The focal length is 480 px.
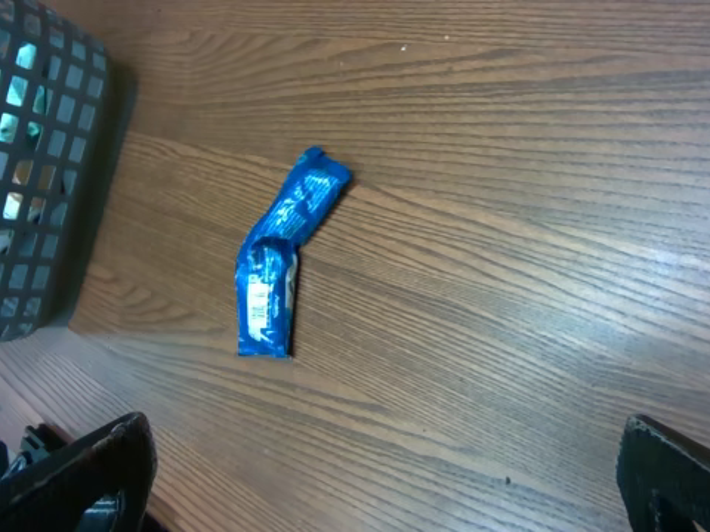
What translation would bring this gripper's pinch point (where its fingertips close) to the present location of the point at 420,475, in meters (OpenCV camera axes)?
(0.043, 0.118, 0.251)

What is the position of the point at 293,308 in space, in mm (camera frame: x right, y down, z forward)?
(-53, 37, 424)

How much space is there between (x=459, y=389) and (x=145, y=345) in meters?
0.348

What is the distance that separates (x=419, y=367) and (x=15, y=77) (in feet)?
1.504

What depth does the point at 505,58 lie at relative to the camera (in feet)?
1.142

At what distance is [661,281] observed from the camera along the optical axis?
0.280 metres

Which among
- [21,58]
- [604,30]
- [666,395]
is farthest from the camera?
[21,58]

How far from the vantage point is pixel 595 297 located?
298 mm

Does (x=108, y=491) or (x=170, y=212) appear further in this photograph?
(x=170, y=212)

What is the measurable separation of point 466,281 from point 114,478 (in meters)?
0.289

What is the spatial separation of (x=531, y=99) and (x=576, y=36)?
5.1cm

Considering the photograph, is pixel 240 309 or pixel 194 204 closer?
pixel 240 309

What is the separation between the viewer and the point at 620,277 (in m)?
0.292

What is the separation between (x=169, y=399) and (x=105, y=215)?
9.53 inches

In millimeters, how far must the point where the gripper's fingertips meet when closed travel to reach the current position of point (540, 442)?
254

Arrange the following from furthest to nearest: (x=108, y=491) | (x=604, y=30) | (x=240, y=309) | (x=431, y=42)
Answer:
(x=240, y=309) → (x=431, y=42) → (x=604, y=30) → (x=108, y=491)

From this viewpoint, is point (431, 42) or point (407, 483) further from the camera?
point (431, 42)

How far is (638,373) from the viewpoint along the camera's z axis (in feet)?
0.922

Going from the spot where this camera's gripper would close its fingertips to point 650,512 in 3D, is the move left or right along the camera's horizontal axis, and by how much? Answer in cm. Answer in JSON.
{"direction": "right", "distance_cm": 4.6}

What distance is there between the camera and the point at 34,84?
0.479 m

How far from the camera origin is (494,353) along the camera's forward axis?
32.8 cm

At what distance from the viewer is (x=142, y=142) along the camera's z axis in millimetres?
564

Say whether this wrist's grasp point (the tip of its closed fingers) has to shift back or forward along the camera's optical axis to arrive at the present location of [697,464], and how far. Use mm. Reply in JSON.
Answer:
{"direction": "back", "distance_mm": 27}

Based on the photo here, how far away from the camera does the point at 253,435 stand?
1.416 ft

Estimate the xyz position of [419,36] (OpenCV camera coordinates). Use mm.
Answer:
(53, -189, 388)

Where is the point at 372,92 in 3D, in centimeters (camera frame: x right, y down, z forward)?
(1.5, -14.8, 40.7)

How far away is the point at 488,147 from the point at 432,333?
0.471 ft
